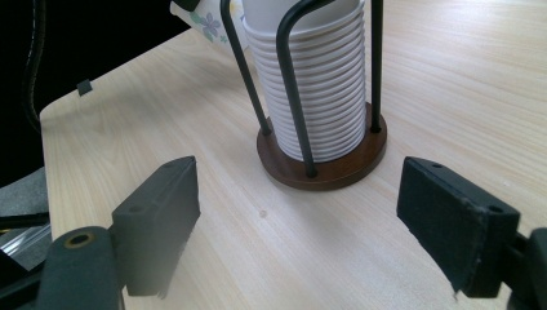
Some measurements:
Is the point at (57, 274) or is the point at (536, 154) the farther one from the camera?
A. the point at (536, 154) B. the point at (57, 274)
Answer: A.
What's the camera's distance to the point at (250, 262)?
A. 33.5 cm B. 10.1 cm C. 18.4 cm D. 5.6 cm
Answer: C.
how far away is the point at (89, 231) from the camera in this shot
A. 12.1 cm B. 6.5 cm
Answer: B.
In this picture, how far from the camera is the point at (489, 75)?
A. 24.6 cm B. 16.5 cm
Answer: A.
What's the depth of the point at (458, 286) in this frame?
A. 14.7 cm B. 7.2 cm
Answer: B.
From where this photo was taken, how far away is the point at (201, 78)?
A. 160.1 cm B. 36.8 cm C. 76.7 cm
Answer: B.
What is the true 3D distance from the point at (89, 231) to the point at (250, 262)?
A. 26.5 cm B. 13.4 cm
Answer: B.
